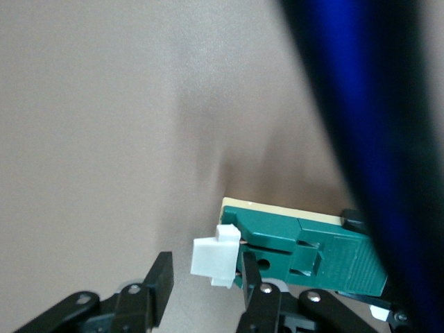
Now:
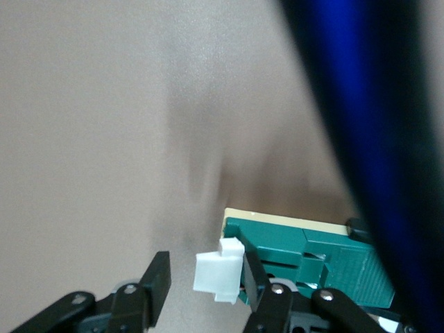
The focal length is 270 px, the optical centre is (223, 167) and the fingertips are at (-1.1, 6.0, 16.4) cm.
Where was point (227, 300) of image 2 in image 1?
[223, 285]
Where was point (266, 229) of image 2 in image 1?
[263, 218]
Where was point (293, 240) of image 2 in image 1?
[288, 228]
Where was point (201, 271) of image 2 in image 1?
[198, 256]
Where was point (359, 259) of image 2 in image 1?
[351, 248]
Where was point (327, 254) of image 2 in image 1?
[320, 242]
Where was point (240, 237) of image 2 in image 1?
[237, 224]
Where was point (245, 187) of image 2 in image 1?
[243, 177]
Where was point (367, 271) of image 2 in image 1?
[359, 260]
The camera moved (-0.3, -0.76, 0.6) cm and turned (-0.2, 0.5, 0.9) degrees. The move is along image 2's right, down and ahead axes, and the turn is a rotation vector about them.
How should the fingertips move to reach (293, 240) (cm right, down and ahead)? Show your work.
Same point in image 1: (288, 228)
Lens distortion: small
With the camera's turn undone = (288, 228) rotated by (0.2, -0.5, -0.9) degrees = (286, 226)
Disparity in y = 226 - 240 = -14 px
Pixels from centre = 226 - 167 = 59 px
Depth = (focal length × move down - pixels from centre × move ahead) / disparity = (270 × (-0.76) - 59 × 0.6) / (-14) = (-205.2 - 35.4) / (-14) = -240.6 / (-14) = 17.2 cm
Right of the camera = (x - centre x) × depth / focal length = (293 - 223) × 17.2 / 270 = 4.5 cm
Down from the camera = (y - centre y) × depth / focal length = (240 - 167) × 17.2 / 270 = 4.7 cm
Offset = (right, down, depth) - fingertips = (4.5, 4.7, 17.2) - (-1.1, 6.0, 16.4) = (5.6, -1.3, 0.8) cm
Would the fingertips close on that exact spot? no
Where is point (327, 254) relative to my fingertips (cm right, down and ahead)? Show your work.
Same point in image 1: (320, 242)
Lens distortion: small
With the camera's turn undone = (320, 242) rotated by (0.2, -0.5, -0.9) degrees = (318, 239)
Disparity in y = 239 - 254 = -15 px
Pixels from centre = 239 - 167 = 72 px
Depth = (focal length × move down - pixels from centre × move ahead) / disparity = (270 × (-0.76) - 72 × 0.6) / (-15) = (-205.2 - 43.2) / (-15) = -248.4 / (-15) = 16.6 cm
Right of the camera = (x - centre x) × depth / focal length = (327 - 223) × 16.6 / 270 = 6.4 cm
Down from the camera = (y - centre y) × depth / focal length = (254 - 167) × 16.6 / 270 = 5.3 cm
Offset = (right, down, depth) - fingertips = (6.4, 5.3, 16.6) - (-1.1, 6.0, 16.4) = (7.5, -0.7, 0.2) cm
Would the fingertips close on that exact spot? no
